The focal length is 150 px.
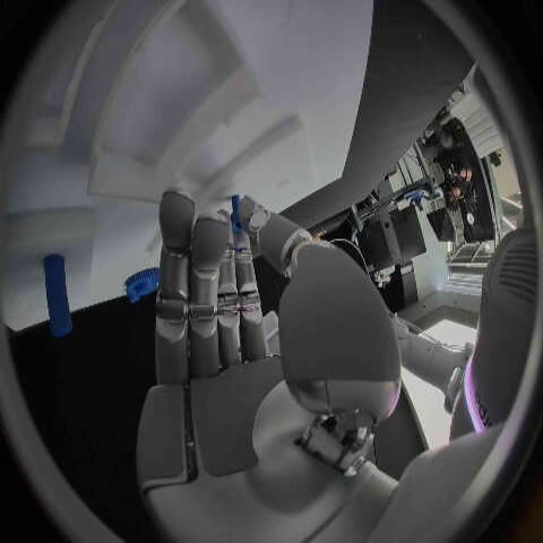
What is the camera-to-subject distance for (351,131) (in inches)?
4.15

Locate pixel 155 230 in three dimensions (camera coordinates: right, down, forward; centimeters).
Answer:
(-10.2, -3.0, 11.6)

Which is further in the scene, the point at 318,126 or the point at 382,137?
the point at 382,137

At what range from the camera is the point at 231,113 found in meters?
0.061

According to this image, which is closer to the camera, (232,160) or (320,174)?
(232,160)

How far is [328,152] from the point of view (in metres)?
0.130

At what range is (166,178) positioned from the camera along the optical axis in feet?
0.246

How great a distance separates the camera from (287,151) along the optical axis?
0.354ft

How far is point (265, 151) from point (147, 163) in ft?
0.254

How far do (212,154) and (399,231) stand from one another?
4.105 feet

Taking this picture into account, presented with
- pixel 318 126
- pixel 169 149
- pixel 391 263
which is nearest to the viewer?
pixel 169 149

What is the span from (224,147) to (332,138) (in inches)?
3.78

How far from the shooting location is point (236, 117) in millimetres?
65

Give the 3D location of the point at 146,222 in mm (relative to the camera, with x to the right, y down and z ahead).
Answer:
(-97, -31, 98)

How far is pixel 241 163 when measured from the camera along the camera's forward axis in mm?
99

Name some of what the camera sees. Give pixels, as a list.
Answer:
- blue peg (54, 294)

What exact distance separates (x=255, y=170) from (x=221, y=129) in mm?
49

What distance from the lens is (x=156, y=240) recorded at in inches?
5.20
